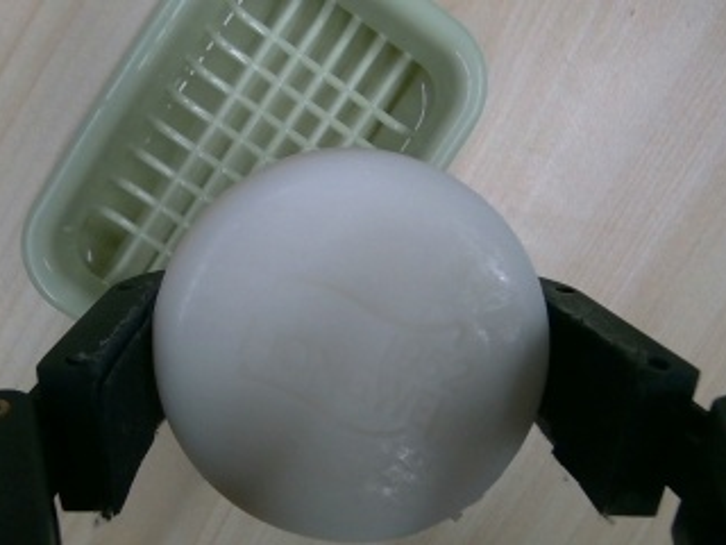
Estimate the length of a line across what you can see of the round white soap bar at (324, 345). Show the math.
Actual size ≈ 6.1 cm
Endpoints: (155, 345), (545, 345)
Size in the image = 545 − 155 = 390 px
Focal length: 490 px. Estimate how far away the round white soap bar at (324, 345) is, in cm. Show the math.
Distance = focal length × actual size / size in the image = 490 × 6.1 / 390 = 7.7 cm
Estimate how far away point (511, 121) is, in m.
0.161
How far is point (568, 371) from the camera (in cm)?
8.0
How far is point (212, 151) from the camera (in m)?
0.153
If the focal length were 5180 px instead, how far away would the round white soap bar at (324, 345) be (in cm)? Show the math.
Distance = focal length × actual size / size in the image = 5180 × 6.1 / 390 = 81.0 cm
